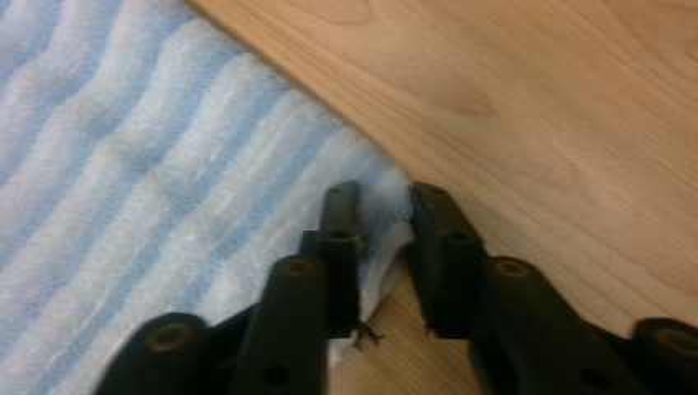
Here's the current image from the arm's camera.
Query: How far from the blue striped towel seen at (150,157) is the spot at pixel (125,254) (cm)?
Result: About 2.8 cm, straight-line.
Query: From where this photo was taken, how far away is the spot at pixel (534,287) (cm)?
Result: 6.5 cm from the camera.
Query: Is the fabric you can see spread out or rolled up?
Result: It is spread out, with some ripples in it.
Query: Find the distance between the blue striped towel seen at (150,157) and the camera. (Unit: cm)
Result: About 10.1 cm.
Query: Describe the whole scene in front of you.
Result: A blue and white striped cloth lies on a light wooden surface with visible grain. The two black fingers of my gripper come in from the bottom of the view, on either side of the cloth's corner. The rest of the wooden surface in view looks bare.
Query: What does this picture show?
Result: It shows a black two-fingered gripper at the corner of a blue and white striped cloth on a wooden surface.
